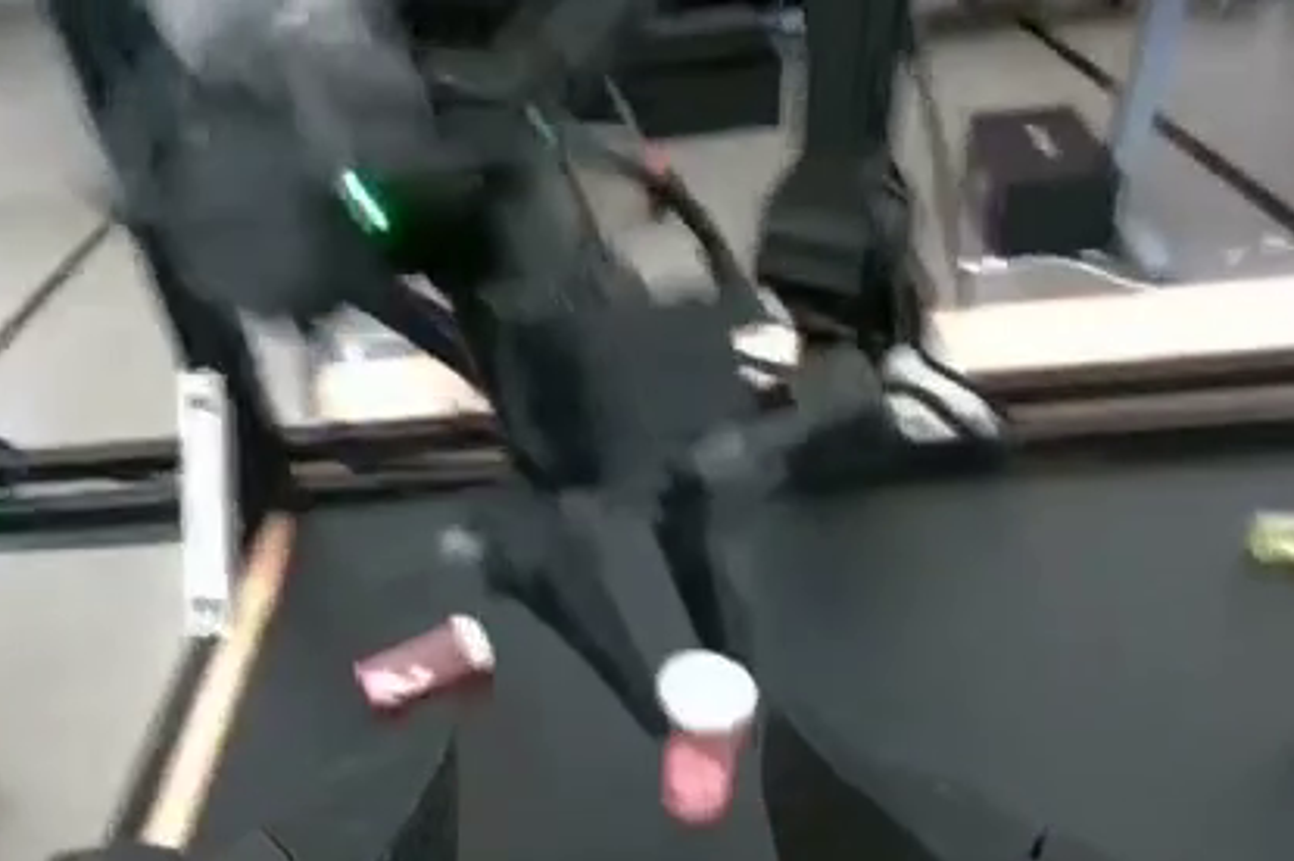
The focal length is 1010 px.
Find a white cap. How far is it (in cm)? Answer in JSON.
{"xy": [706, 687], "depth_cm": 30.8}
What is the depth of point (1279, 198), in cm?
256.1
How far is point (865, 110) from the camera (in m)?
0.487
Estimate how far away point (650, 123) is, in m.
3.490
